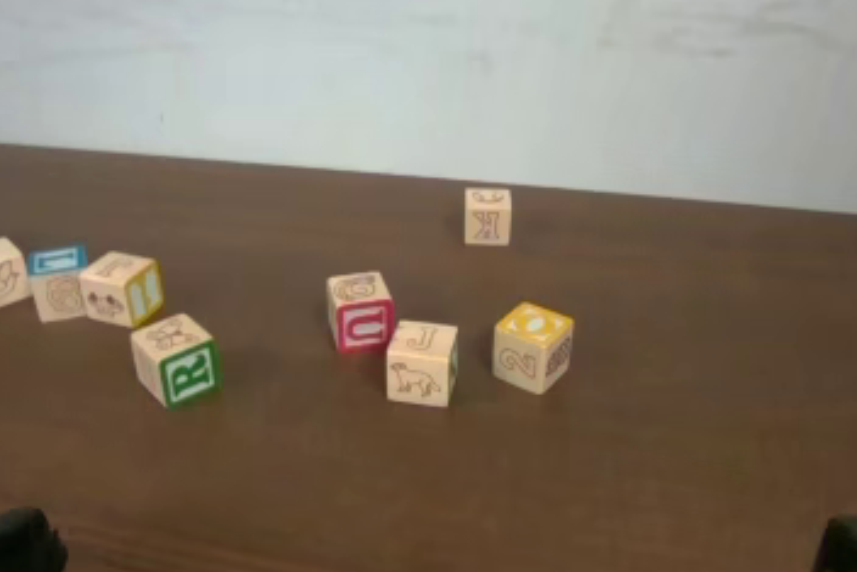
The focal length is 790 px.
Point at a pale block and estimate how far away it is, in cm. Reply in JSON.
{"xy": [424, 349], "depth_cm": 37.7}
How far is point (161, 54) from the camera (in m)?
0.627
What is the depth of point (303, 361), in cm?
41.9
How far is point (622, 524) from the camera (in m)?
0.324
